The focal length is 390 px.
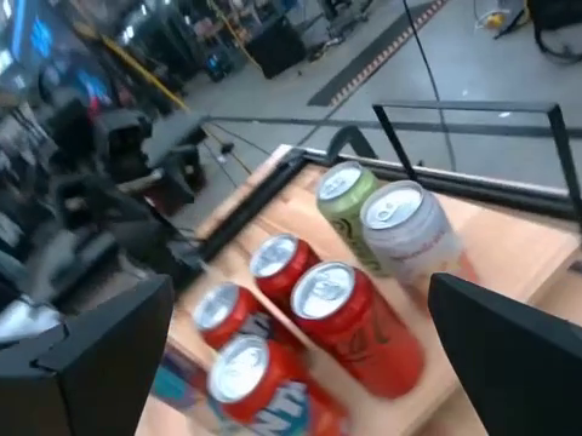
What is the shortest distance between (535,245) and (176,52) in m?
5.10

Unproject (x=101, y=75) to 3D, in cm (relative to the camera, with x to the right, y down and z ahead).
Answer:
(-51.5, -38.7, 103.3)

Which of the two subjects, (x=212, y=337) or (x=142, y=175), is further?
(x=142, y=175)

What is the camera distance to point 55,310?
111.5cm

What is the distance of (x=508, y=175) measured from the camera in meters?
1.70

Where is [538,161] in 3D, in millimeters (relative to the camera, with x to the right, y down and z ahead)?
(1009, -230, 1653)

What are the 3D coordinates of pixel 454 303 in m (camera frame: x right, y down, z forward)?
(0.039, 0.021, 0.097)

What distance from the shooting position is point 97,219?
1.474ft

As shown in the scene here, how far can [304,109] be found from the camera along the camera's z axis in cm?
346.1

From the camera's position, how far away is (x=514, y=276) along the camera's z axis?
363 mm

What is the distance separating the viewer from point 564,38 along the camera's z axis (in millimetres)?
2083

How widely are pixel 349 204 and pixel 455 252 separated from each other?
105 millimetres

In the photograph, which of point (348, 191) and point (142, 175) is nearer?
point (348, 191)

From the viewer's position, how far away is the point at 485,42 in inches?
101.36

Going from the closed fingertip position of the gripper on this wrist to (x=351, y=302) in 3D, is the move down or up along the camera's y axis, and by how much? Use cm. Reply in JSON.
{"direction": "down", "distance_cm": 4.1}

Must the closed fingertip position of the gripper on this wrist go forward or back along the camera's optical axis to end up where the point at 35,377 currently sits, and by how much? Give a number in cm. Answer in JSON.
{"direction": "back", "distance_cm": 5.7}

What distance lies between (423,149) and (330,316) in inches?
81.13

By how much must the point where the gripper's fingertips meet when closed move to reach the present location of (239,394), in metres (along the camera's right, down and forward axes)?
(-0.041, 0.106, 0.167)

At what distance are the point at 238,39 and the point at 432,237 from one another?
15.930 ft

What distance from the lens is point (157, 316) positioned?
0.301ft

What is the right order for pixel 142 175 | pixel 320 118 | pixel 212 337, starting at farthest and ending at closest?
pixel 320 118
pixel 142 175
pixel 212 337

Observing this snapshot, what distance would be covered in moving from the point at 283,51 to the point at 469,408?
4.52m

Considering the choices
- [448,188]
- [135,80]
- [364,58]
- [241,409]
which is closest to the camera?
[241,409]

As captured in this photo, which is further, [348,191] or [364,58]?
[364,58]

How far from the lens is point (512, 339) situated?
0.08 meters

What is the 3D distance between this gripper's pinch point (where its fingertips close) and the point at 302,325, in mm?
198

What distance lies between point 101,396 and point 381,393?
30.8 cm
